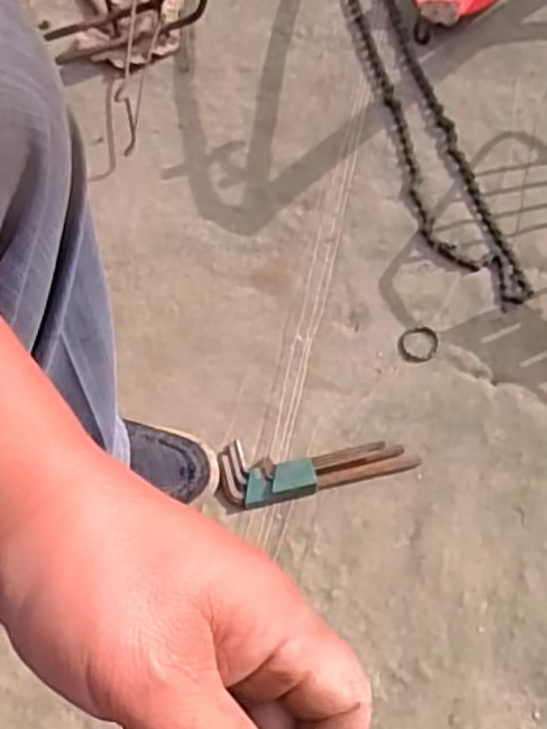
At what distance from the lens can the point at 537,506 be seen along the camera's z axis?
69.8cm

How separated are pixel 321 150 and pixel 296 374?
0.24 meters

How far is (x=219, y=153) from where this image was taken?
2.837ft

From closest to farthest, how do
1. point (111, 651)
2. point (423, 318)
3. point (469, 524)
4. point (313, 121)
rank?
1. point (111, 651)
2. point (469, 524)
3. point (423, 318)
4. point (313, 121)

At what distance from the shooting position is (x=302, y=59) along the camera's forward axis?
2.936ft

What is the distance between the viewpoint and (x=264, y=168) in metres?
0.85

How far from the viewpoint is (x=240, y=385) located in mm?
757

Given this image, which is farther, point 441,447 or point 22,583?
point 441,447

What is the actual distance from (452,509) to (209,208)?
0.39 meters

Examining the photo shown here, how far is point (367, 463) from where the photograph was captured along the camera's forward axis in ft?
2.35

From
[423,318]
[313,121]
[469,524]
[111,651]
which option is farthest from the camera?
[313,121]

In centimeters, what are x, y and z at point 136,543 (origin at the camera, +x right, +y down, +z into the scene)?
(-3.6, 4.8, 20.6)

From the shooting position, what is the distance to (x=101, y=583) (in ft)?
0.65

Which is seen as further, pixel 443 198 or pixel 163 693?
pixel 443 198

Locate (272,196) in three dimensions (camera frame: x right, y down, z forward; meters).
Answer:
(-0.001, -0.167, 0.841)

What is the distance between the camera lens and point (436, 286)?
78.6 centimetres

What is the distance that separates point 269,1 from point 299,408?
1.502 ft

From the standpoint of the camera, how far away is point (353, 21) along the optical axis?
0.91m

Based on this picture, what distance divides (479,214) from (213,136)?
0.29 m

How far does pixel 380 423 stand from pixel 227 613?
544 mm

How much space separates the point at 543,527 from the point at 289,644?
531 mm

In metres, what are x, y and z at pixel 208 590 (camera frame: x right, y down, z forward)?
(-0.018, 0.061, 0.208)

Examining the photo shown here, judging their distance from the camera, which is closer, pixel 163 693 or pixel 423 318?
pixel 163 693
